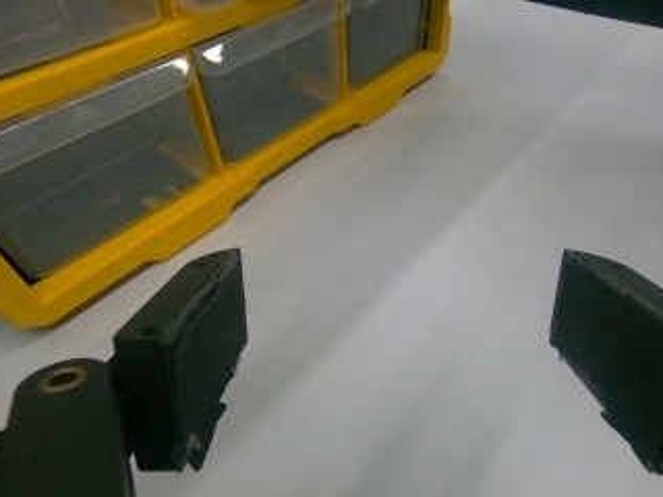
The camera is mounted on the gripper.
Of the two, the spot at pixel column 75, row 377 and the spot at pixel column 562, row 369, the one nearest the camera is the spot at pixel column 75, row 377.
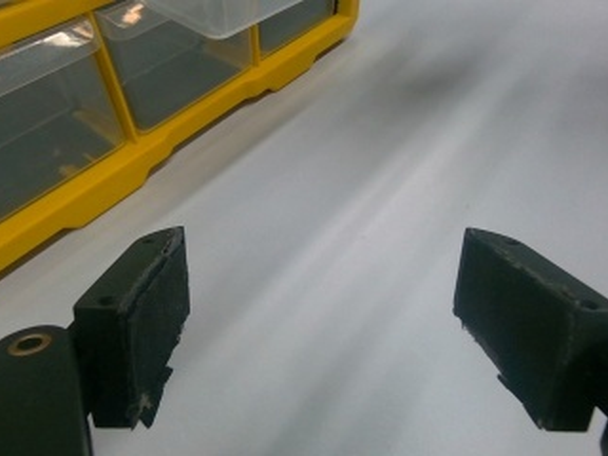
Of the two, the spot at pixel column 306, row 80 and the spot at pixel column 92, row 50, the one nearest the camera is the spot at pixel column 92, row 50.
